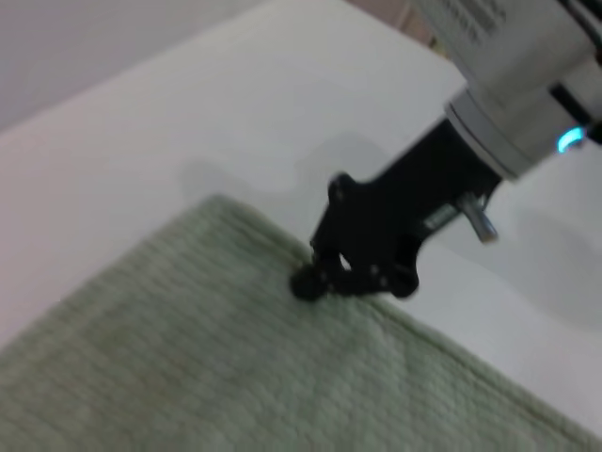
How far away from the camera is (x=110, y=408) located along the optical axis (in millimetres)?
278

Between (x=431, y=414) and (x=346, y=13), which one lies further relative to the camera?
(x=346, y=13)

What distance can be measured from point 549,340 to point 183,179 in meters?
0.279

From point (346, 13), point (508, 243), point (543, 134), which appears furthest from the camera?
point (346, 13)

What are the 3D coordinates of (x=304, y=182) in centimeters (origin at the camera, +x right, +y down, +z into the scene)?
(0.7, -3.5, 43.4)

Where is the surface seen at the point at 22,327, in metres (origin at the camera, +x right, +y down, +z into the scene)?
(-0.137, 0.050, 0.292)

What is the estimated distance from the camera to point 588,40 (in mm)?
196

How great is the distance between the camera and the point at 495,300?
0.415 meters

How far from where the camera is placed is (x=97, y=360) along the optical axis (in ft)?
0.957

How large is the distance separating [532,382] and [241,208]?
0.729 feet

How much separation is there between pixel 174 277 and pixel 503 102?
206 millimetres

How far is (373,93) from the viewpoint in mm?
552

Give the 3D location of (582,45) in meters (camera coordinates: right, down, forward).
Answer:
(0.098, -0.062, 0.197)

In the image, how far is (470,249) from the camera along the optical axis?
0.446 metres

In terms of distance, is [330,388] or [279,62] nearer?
[330,388]

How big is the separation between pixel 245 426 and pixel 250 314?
2.65 inches

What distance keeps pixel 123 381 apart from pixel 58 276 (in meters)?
0.073

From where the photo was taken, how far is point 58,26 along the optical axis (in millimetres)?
465

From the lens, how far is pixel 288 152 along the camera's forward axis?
45.2cm

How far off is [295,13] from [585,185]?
340 millimetres

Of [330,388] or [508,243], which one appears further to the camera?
[508,243]

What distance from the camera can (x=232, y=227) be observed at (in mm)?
378

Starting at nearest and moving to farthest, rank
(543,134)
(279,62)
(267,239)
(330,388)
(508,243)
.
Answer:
(543,134) < (330,388) < (267,239) < (508,243) < (279,62)
